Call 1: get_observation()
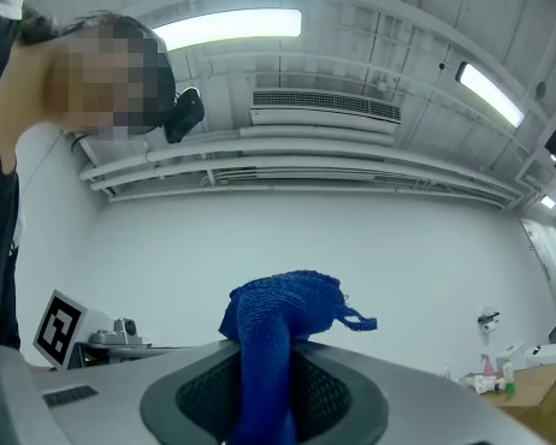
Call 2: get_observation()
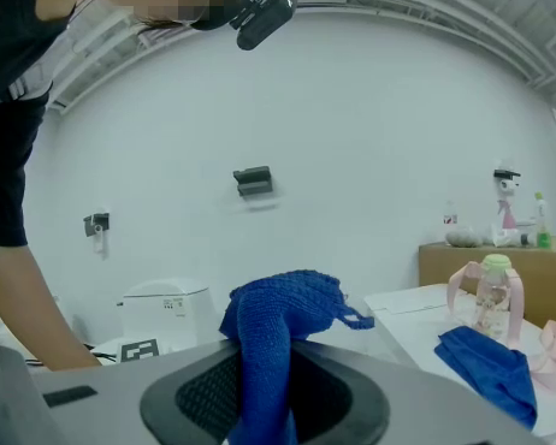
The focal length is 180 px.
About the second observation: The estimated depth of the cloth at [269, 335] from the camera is 0.08 meters.
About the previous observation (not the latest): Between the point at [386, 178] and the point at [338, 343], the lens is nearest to the point at [338, 343].
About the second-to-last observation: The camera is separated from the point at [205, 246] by 1.46 meters.
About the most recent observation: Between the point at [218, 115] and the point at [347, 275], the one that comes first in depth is the point at [347, 275].
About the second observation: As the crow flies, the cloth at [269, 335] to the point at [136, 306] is 0.84 meters.
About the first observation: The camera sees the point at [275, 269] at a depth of 1.33 meters.
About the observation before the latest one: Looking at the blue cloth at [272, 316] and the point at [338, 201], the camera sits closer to the blue cloth at [272, 316].
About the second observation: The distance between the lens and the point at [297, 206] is 0.91 meters.
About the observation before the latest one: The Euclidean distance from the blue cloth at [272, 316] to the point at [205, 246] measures 1.51 meters.
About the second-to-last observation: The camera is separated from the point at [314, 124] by 1.50 meters.
